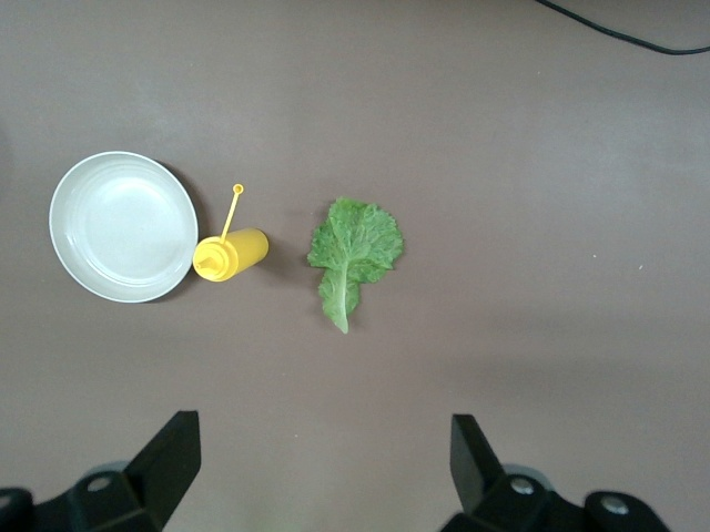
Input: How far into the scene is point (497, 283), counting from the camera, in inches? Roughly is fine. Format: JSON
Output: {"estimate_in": 23}
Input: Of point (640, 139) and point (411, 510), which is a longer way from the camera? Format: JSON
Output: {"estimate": "point (411, 510)"}
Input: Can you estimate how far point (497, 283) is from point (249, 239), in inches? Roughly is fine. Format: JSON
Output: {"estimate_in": 13}
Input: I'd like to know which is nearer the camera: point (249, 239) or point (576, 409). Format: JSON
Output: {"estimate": "point (249, 239)"}
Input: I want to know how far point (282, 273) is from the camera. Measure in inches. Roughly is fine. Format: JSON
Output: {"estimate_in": 23}
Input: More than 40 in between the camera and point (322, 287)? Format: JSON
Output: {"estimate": false}
